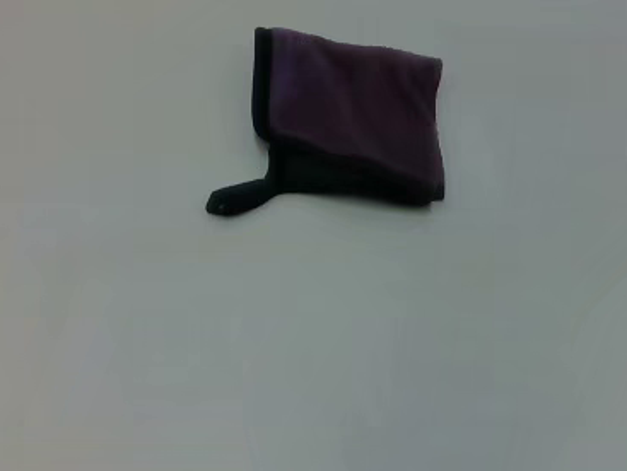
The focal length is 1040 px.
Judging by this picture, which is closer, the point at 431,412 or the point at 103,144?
the point at 431,412

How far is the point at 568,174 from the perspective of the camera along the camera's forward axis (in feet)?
1.97

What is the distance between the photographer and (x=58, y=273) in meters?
0.55

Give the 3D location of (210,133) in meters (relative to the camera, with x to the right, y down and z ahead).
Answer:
(-0.059, -0.059, 0.611)

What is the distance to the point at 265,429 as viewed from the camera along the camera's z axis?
1.653ft

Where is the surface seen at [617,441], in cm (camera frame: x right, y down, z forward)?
(15.0, 10.2, 50.5)

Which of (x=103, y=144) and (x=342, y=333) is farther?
(x=103, y=144)

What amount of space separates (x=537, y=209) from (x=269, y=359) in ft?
0.59

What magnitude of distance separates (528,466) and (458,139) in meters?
0.21

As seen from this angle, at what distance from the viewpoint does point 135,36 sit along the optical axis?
0.65 metres

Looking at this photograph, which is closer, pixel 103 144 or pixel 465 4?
pixel 103 144

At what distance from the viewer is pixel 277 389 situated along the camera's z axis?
516 millimetres

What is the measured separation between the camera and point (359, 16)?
2.201 feet

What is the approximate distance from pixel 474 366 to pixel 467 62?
0.701ft

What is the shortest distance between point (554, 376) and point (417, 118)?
0.567ft

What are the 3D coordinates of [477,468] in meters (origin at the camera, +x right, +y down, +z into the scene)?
(0.079, 0.113, 0.495)

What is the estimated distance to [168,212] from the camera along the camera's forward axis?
57.8 centimetres

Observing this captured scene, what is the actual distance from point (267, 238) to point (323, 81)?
10.4 centimetres

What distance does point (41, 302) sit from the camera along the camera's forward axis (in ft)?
1.78

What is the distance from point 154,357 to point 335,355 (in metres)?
0.09

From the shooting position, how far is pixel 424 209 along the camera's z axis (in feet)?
1.92

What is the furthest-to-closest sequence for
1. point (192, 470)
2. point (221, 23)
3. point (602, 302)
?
point (221, 23) > point (602, 302) > point (192, 470)

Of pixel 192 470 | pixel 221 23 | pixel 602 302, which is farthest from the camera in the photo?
pixel 221 23
